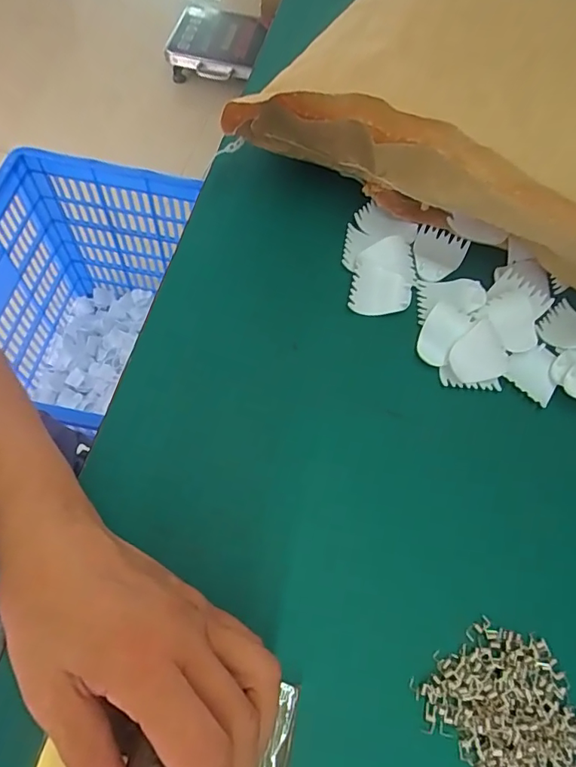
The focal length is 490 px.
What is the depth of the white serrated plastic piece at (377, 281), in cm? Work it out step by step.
Edge pixels: (383, 238), (383, 315)
Physical size ≈ 5.6 cm
Size in the image = 315 - 238 = 77 px
Depth = focal length * physical size / size in the image = 490 * 5.6 / 77 = 35.6 cm
